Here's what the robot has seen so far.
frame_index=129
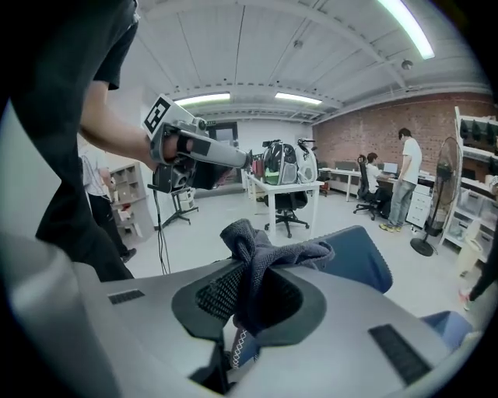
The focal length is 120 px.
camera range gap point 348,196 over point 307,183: 1.47 m
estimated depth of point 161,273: 1.04 m
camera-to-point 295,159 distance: 1.05 m
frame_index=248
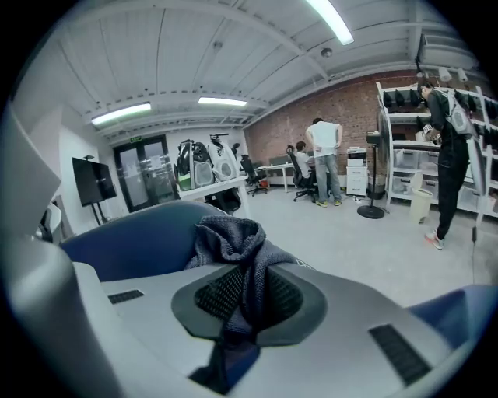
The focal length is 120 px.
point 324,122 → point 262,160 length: 2.63 m
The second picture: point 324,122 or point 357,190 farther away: point 324,122
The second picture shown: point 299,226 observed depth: 1.56 m
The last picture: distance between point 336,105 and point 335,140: 1.52 m
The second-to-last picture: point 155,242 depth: 1.59 m
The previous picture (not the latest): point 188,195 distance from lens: 2.88 m
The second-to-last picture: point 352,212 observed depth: 2.07 m
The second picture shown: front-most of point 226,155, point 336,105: point 226,155
